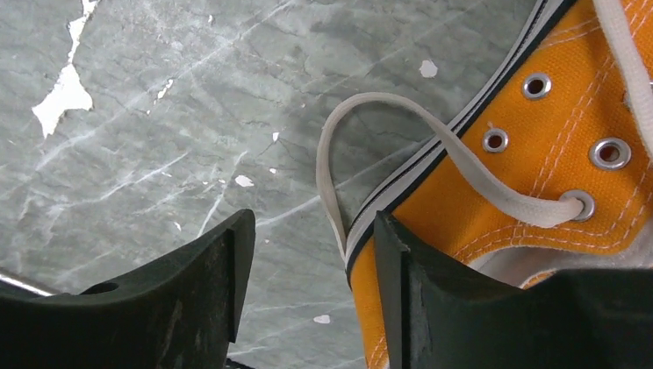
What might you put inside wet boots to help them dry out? Crumpled newspaper
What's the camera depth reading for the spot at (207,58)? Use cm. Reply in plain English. It's roughly 14.6 centimeters from the lens.
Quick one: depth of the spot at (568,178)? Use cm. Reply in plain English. 10.9 centimeters from the camera.
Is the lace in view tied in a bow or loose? Loose, not tied in a bow
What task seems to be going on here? The gripper seems to be working with a shoe and its lace, perhaps lacing or unlacing it.
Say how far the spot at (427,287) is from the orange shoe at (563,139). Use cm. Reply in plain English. Close to 7.0 centimeters.
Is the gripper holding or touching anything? Its jaws are apart and don't seem to be gripping anything, though one is right by the shoe.
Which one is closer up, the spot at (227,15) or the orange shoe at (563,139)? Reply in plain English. Closer: the orange shoe at (563,139)
